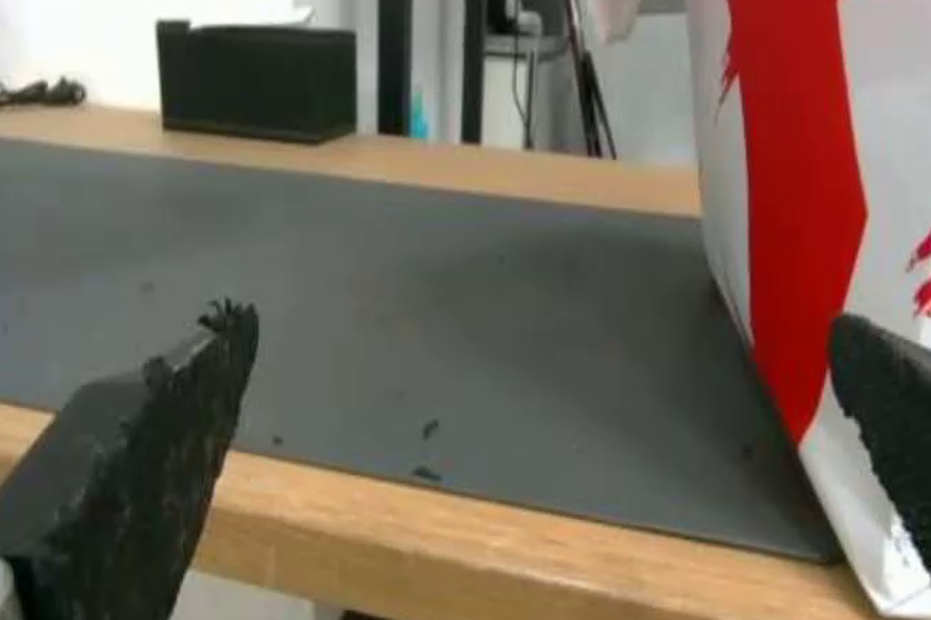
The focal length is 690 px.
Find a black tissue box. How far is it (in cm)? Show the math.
Location: (235, 80)
Edges: (160, 78), (355, 87)
Span in pixels = √((355 − 160)² + (87 − 78)²) = 195 px
Physical span ≈ 22.6 cm
Distance = focal length × physical span ÷ span in pixels = 690 × 22.6 ÷ 195 = 80.0 cm
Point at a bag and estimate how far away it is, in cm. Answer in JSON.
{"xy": [924, 0], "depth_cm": 17.4}
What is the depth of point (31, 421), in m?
0.282
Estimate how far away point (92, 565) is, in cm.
7.9
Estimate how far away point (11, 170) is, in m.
0.602
